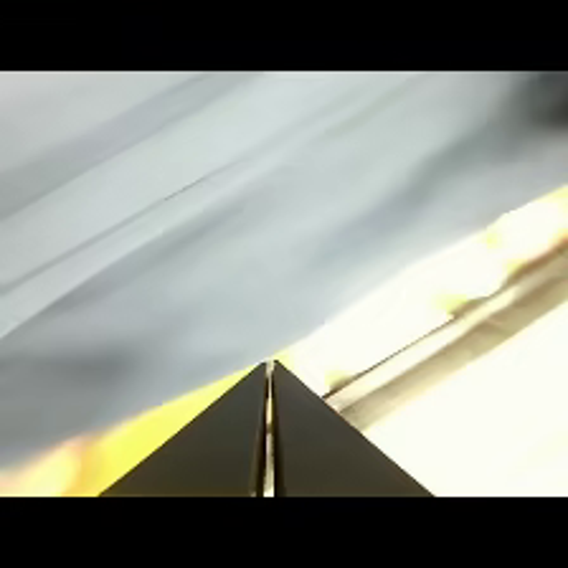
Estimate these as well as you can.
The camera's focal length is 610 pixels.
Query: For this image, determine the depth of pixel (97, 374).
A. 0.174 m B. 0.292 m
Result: B
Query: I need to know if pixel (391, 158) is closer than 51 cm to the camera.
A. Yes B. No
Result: A
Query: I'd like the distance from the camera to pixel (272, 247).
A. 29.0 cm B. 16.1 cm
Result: A
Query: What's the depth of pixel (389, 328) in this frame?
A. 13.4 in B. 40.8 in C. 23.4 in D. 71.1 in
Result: A
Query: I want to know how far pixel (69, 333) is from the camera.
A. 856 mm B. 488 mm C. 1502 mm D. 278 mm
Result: D
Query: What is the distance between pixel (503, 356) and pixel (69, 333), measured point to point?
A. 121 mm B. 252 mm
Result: B
